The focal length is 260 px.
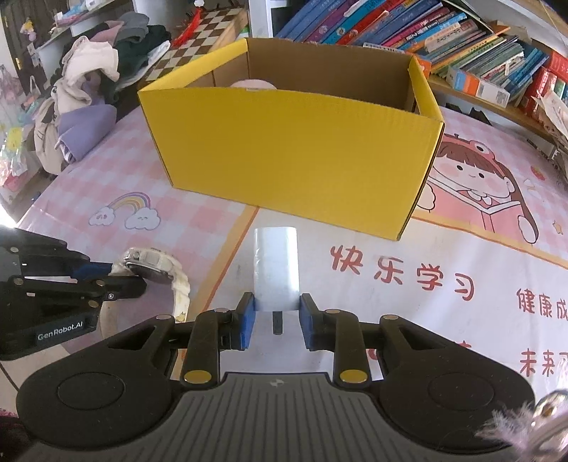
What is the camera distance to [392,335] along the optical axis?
0.07m

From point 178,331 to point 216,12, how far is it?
2.265 ft

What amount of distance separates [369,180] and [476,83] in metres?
0.47

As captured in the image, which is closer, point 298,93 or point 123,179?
point 298,93

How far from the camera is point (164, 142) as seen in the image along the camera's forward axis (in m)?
0.22

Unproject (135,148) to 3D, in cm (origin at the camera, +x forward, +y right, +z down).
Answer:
(34.6, -21.3, -13.5)

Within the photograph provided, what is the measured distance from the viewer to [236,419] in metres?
0.04

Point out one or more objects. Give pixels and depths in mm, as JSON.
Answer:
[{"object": "yellow box", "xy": [294, 156], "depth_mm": 188}, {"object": "white roll", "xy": [276, 268], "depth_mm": 139}]

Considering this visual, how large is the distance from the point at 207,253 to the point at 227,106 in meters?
0.12

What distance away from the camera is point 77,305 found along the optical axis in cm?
11.5

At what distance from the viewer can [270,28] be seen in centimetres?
42.7

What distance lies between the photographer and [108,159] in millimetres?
337

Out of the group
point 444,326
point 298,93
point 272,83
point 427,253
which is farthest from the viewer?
point 272,83

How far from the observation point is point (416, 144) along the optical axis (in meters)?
0.14

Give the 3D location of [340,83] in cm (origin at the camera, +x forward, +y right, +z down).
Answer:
(31.1, 8.9, -20.9)

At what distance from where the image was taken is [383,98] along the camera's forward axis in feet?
0.99

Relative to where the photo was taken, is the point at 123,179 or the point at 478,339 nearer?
the point at 478,339

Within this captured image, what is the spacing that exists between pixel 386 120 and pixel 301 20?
0.52 m
